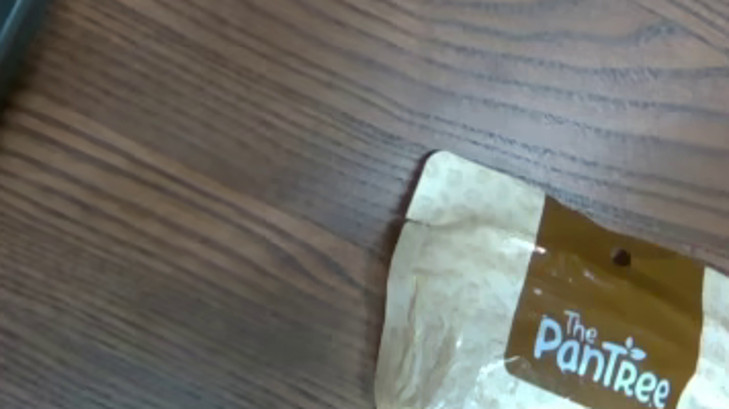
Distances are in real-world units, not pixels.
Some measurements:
A straight line from the spot at pixel (240,189) to the spot at pixel (205,123) would be 25 mm long.
Along the camera's viewing axis, the spot at pixel (295,11) is 231 mm out.
The spot at pixel (568,197) has a depth from the camera of 239 mm.
